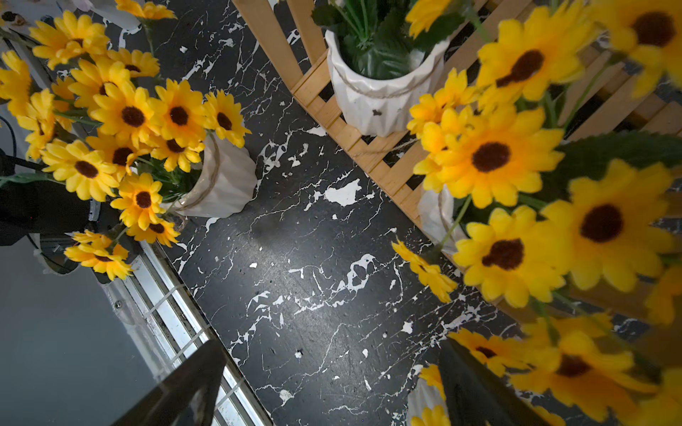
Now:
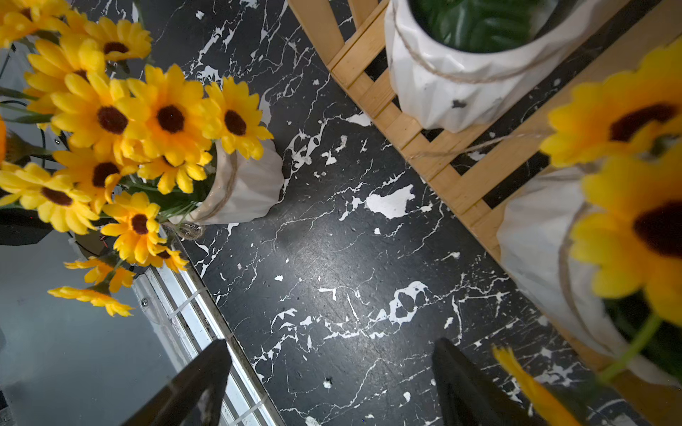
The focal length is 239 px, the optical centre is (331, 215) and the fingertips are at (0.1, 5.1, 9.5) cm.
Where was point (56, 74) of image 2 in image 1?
[90, 84]
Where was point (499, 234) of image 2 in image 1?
[418, 206]
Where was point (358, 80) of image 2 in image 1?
[314, 101]
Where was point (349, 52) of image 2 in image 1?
[306, 81]
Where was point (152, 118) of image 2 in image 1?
[167, 113]
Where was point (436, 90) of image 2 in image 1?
[361, 103]
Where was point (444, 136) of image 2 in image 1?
[377, 140]
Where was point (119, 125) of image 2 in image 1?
[137, 120]
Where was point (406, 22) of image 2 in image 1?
[337, 60]
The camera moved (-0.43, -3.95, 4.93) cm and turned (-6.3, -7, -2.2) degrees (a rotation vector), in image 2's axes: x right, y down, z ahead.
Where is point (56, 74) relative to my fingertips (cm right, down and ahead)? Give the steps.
Match in image 1: (90, 84)
Lens distortion: small
Corrected for the turn = (90, 84) rotated by (6.3, 7, 2.2) degrees = (135, 56)
Parallax in x = 135 − 56 = 79 px
Pixels from centre = 135 − 331 = -196 px
Depth = (focal length × move right − pixels from centre × move ahead) ÷ parallax = (239 × (-0.43) − (-196) × 4.93) ÷ 79 = (-102.77 − (-966.28)) ÷ 79 = 863.51 ÷ 79 = 10.9 cm
Right of the camera ≈ -12.6 cm
Down from the camera ≈ -6.0 cm
From the fingertips = (right, down, depth) − fingertips = (-12.6, -6.0, 10.9) − (0.1, 5.1, 9.5) = (-12.7, -11.1, 1.4) cm
Between the fingers? no
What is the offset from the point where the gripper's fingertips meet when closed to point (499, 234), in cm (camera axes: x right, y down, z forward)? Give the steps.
Match in image 1: (418, 206)
Lens distortion: small
Corrected for the turn = (418, 206) rotated by (6.3, 7, 2.2) degrees = (455, 182)
Parallax in y = 182 − 234 = -52 px
Pixels from centre = 182 − 215 = -33 px
Depth = (focal length × move down − pixels from centre × move ahead) ÷ parallax = (239 × (-3.95) − (-33) × 4.93) ÷ (-52) = (-944.05 − (-162.69)) ÷ (-52) = -781.36 ÷ (-52) = 15.0 cm
Right of the camera = (x − centre x) × depth ÷ focal length = (499 − 331) × 15.0 ÷ 239 = 10.5 cm
Down from the camera = (y − centre y) × depth ÷ focal length = (234 − 215) × 15.0 ÷ 239 = 1.2 cm
From the fingertips = (right, down, depth) − fingertips = (10.5, 1.2, 15.0) − (0.1, 5.1, 9.5) = (10.4, -3.9, 5.5) cm
Between the fingers? no
